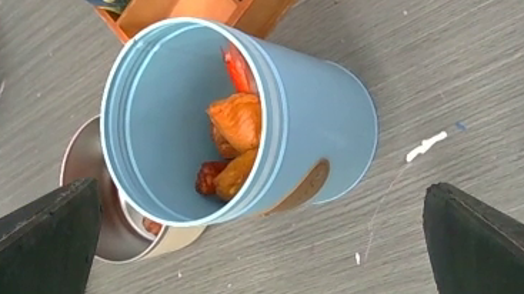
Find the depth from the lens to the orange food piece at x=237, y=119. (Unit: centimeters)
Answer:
33.3
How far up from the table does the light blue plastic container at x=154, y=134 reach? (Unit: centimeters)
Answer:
15.0
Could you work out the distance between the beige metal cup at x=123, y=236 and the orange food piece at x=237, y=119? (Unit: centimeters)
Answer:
17.9
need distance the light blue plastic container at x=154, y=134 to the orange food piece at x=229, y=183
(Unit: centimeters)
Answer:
5.3
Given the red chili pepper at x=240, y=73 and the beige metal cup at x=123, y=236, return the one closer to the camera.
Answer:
red chili pepper
